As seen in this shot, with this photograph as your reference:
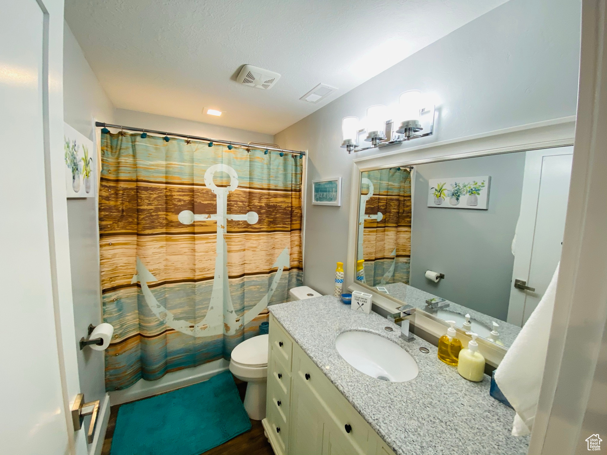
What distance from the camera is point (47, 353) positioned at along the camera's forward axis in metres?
0.48

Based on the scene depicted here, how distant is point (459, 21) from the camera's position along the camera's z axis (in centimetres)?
103

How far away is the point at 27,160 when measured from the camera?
16.4 inches

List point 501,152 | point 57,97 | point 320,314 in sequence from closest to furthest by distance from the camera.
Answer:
point 57,97, point 501,152, point 320,314

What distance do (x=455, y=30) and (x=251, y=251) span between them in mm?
1933

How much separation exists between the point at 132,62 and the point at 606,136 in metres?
1.95

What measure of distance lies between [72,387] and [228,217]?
1.53m

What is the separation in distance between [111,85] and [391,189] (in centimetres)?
204

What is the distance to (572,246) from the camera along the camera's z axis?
1.02 feet

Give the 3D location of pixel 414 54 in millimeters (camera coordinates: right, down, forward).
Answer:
(581, -905, 1249)

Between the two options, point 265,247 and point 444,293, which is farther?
point 265,247

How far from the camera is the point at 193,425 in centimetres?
167

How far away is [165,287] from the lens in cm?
188

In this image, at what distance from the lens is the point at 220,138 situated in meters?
2.55

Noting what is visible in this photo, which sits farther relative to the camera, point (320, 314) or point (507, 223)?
point (320, 314)

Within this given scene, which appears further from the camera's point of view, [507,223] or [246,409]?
[246,409]

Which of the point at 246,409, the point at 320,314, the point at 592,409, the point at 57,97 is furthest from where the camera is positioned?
the point at 246,409

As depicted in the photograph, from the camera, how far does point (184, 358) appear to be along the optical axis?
2.02 metres

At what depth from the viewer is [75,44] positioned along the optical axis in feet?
3.88

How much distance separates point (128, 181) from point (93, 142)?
0.29m

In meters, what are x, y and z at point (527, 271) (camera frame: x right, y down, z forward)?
(0.84, 0.17, 0.89)

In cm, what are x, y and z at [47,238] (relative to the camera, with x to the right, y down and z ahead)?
(-52, 2, 49)

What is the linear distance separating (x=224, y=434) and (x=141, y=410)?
0.69 meters
